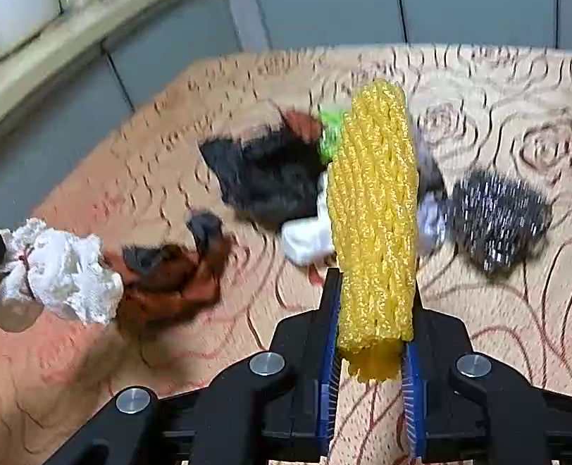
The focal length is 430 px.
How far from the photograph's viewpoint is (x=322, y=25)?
96.7cm

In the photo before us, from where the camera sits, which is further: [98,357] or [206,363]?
[98,357]

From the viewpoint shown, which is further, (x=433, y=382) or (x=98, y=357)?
(x=98, y=357)

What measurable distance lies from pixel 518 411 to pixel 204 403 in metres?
0.055

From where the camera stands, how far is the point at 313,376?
3.22 inches

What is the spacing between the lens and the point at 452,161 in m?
0.297

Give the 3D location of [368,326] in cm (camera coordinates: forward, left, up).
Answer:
(9.2, -1.7, -2.1)

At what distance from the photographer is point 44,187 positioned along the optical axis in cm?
62.7

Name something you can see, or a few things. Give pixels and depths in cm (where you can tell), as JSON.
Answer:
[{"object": "crumpled black plastic bag", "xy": [269, 173], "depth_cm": 27.7}, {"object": "white tissue wad", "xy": [308, 240], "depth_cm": 25.5}, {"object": "rust-brown crumpled bag", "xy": [170, 279], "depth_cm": 25.9}, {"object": "steel wool scourer", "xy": [498, 219], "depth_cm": 20.4}, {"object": "yellow foam net sleeve", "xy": [375, 208]}]

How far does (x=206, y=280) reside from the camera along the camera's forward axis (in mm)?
273

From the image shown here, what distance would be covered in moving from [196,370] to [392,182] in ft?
0.600

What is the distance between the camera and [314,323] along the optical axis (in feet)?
0.320

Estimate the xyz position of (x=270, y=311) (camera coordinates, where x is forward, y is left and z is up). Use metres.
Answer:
(0.256, 0.010, -0.047)

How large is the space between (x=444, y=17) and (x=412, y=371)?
3.165ft

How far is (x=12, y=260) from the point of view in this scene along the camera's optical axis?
18.6cm

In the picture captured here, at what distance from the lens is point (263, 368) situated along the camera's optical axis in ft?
0.269

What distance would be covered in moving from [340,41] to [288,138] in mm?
837

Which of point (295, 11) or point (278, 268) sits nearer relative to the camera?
point (278, 268)
